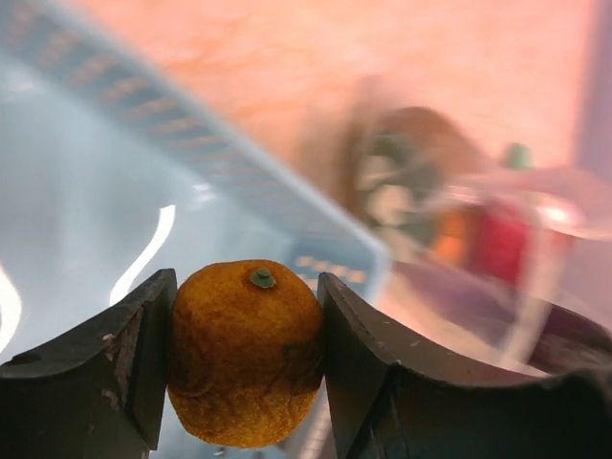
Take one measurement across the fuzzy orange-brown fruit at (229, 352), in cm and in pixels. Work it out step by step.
Real span ≈ 4.4 cm
Edge pixels: (168, 351), (322, 355)
Apparent span = √((322 − 168)² + (355 − 351)²) = 154 px
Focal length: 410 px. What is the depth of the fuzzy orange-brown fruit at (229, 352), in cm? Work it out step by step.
Distance = focal length × real span / apparent span = 410 × 4.4 / 154 = 11.7 cm
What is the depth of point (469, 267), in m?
0.301
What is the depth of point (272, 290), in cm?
11.8
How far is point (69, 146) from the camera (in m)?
0.227
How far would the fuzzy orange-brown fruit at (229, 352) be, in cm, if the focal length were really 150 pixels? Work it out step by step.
Distance = focal length × real span / apparent span = 150 × 4.4 / 154 = 4.3 cm
